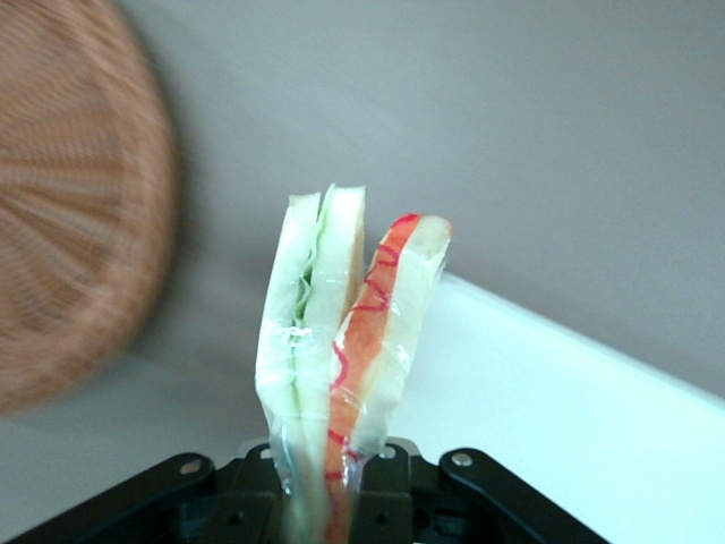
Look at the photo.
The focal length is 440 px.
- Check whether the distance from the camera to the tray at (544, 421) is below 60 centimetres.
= yes
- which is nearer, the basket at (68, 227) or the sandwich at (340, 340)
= sandwich
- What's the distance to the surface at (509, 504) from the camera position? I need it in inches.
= 3.7
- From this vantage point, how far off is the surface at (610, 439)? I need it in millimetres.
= 318
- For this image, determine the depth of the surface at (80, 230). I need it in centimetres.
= 27.3
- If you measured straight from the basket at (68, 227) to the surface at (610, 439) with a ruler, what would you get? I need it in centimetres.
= 39.6
